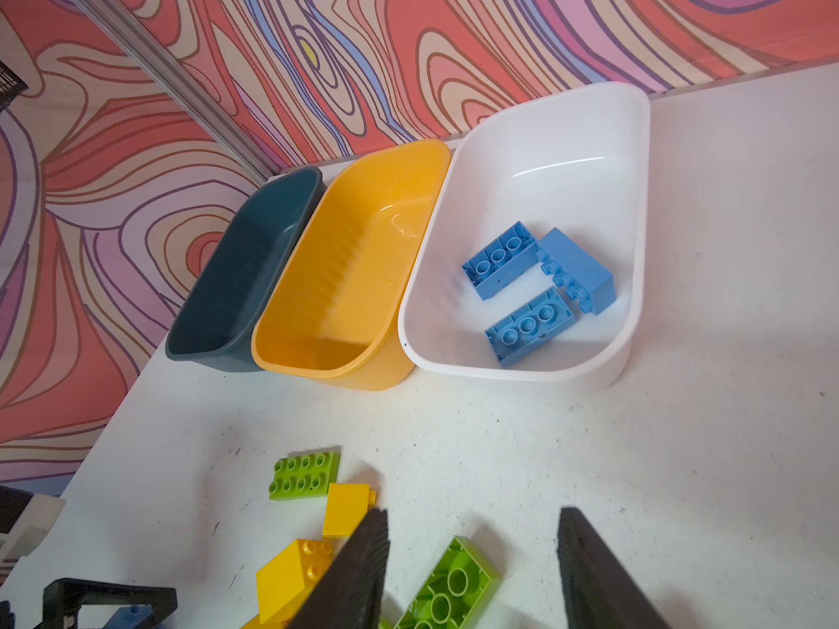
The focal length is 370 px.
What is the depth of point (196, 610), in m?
0.305
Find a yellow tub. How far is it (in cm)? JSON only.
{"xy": [325, 330], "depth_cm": 39.8}
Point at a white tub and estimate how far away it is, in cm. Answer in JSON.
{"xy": [551, 164], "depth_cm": 35.8}
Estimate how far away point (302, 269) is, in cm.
38.4
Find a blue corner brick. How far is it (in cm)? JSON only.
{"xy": [580, 275], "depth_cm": 25.6}
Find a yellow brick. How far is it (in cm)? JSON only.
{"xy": [285, 580], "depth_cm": 24.8}
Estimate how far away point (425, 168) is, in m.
0.398
